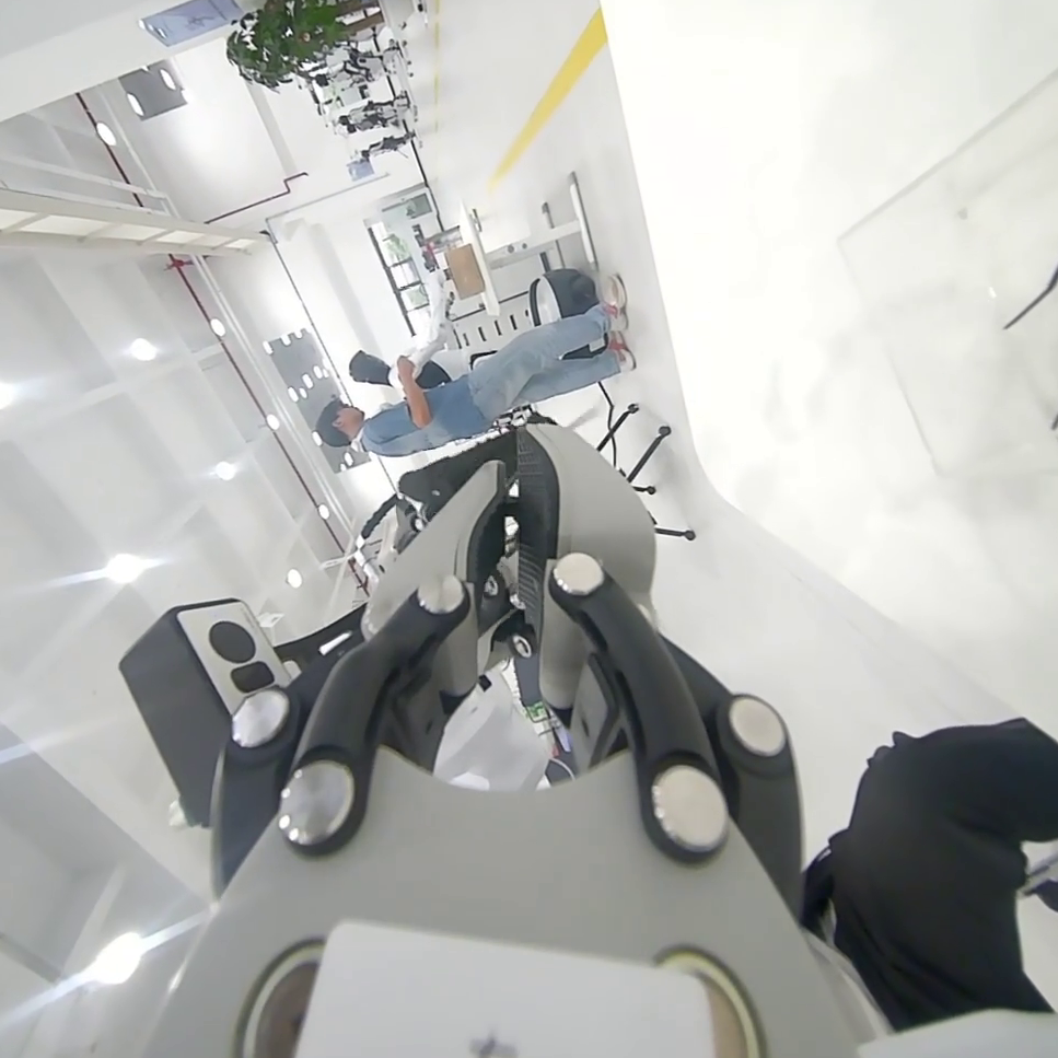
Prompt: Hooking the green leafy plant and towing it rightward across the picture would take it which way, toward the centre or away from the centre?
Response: toward the centre

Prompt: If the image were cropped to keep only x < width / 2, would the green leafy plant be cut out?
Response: no

